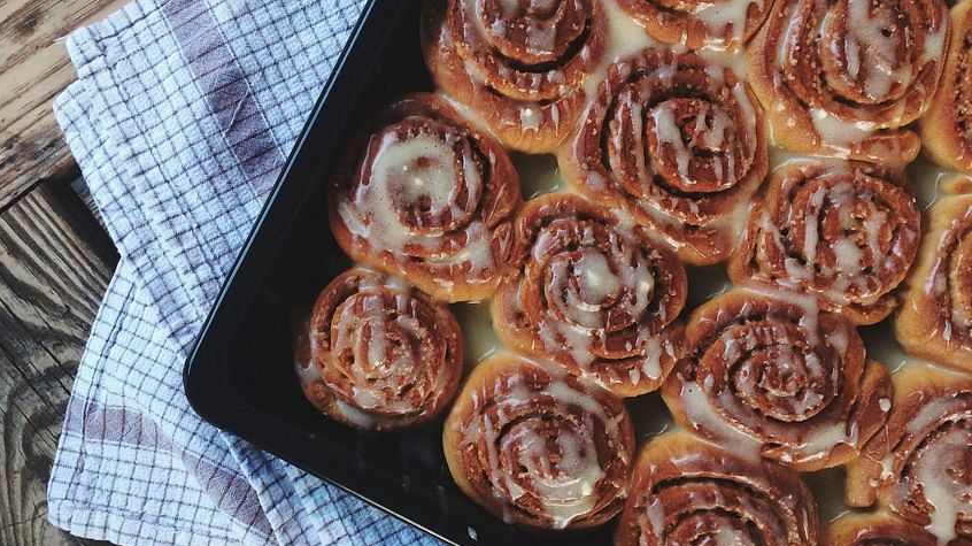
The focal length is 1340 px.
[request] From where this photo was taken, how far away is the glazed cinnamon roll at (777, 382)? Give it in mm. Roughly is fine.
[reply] 513
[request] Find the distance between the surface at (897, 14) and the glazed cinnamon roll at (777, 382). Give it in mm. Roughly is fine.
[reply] 149
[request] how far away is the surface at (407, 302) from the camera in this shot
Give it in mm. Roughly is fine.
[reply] 511
